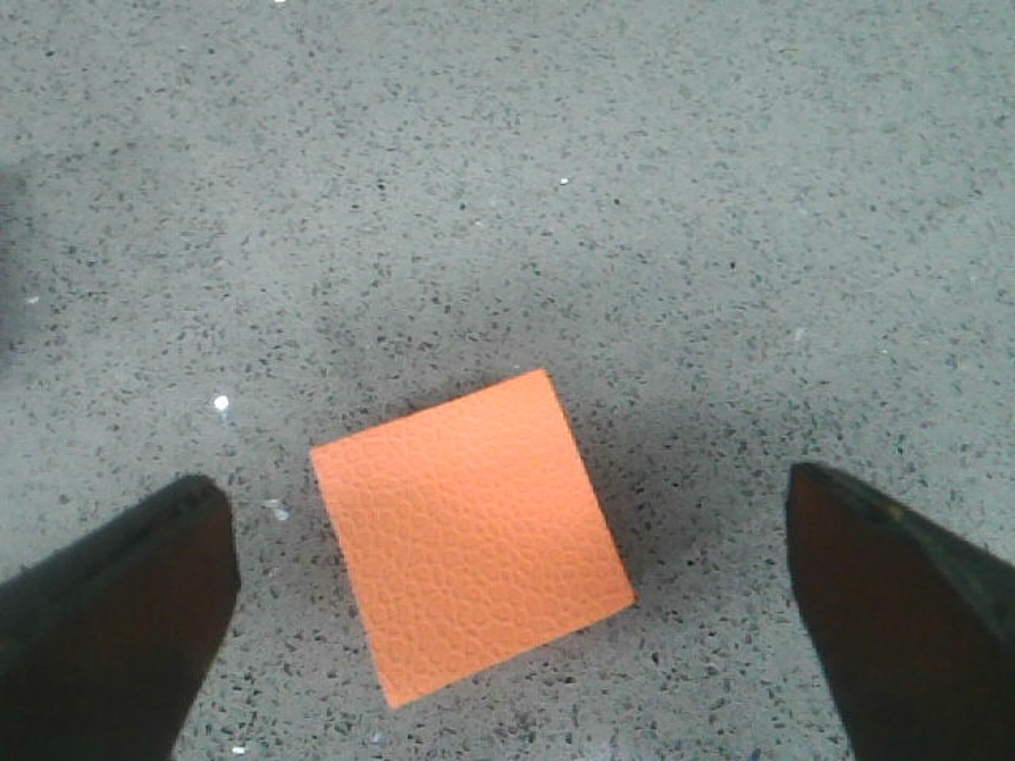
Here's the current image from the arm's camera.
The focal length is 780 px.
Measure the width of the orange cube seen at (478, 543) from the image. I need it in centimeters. 5.7
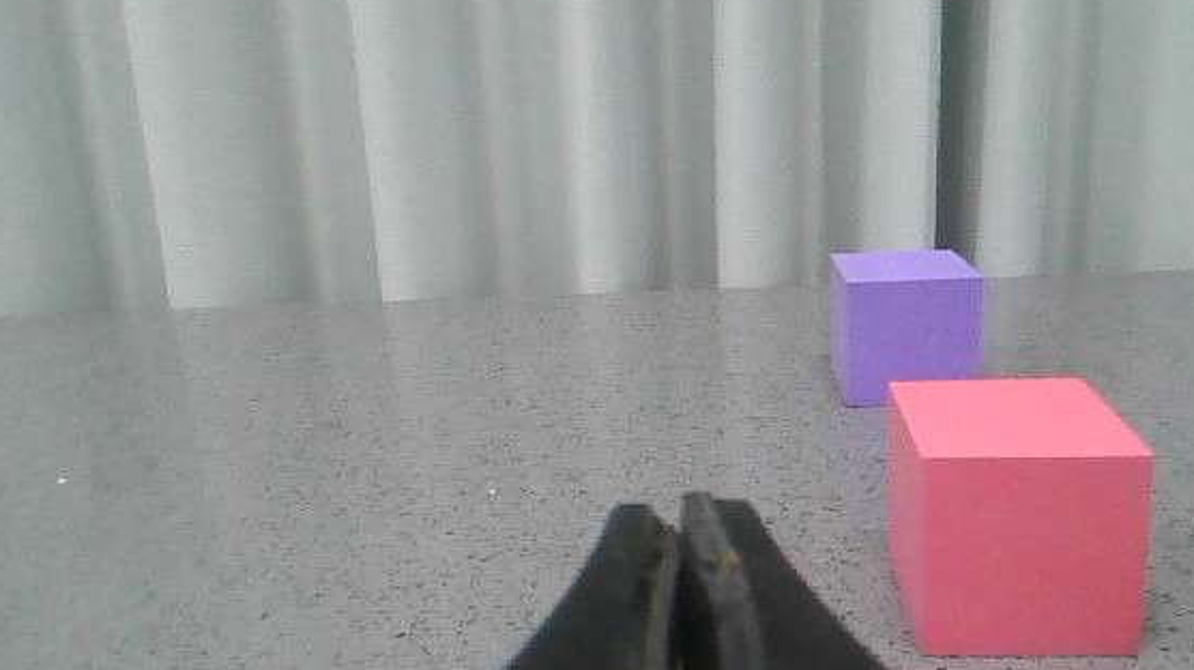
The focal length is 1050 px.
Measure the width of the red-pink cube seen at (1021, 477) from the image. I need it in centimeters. 7.5
